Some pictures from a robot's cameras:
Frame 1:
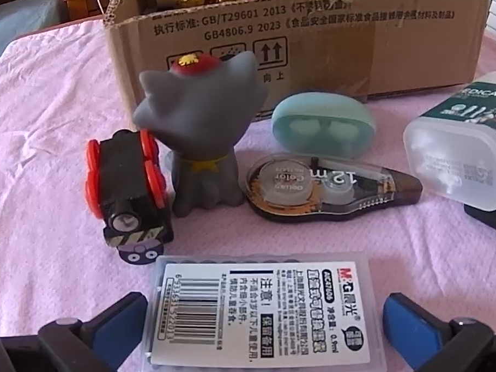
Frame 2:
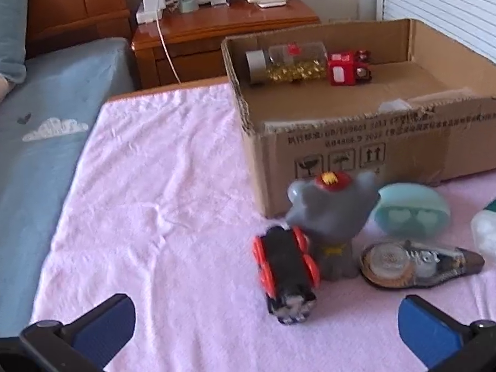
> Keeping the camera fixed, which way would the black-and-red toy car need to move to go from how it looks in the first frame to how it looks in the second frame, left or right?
right
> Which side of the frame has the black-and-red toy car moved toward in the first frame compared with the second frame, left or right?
left
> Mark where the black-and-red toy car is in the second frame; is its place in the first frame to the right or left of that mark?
left
